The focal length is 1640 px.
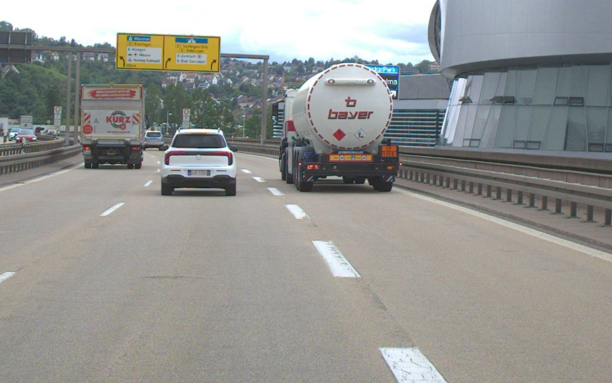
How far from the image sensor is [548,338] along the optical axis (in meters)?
12.7

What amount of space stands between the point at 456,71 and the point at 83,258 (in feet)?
185

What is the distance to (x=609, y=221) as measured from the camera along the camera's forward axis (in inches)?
1092

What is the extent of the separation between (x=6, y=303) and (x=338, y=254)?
7.12 meters

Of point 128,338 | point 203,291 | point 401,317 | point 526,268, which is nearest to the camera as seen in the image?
point 128,338

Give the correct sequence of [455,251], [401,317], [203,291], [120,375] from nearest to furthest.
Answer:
1. [120,375]
2. [401,317]
3. [203,291]
4. [455,251]

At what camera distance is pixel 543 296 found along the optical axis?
51.9ft

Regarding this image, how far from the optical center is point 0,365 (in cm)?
1070

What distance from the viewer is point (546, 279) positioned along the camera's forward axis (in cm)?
1763

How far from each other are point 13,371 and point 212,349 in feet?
5.85

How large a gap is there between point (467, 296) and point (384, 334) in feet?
10.8

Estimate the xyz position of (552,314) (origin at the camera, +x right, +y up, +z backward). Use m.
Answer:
(2.14, -1.06, -14.31)

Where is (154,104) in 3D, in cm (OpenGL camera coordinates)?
(-624, 356, -6733)

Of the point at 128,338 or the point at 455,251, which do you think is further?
the point at 455,251

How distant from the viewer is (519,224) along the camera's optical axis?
2792 centimetres

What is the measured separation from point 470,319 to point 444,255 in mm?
6721

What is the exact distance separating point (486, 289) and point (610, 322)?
281 cm

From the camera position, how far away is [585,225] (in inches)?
1046

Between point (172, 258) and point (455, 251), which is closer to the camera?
point (172, 258)

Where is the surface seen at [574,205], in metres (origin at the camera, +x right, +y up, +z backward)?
(4.97, -0.25, -30.36)

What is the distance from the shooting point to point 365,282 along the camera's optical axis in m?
17.1

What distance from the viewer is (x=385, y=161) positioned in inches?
1642

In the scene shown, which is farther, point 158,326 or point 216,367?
point 158,326
